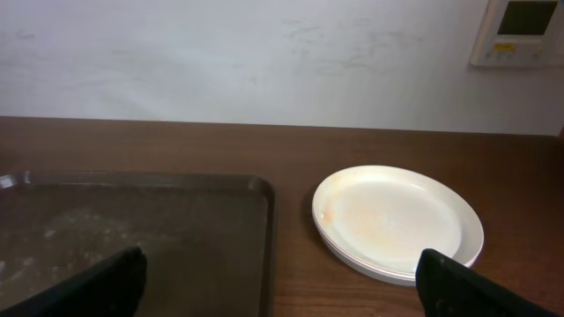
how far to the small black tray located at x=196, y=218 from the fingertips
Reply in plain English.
The Euclidean distance from the gripper fingertips to the small black tray located at x=196, y=218 is 28.6 cm.
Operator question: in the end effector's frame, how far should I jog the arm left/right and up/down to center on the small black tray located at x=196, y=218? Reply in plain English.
To center the small black tray located at x=196, y=218 on the tool axis, the gripper moves 10.5 cm left and 14.8 cm down.
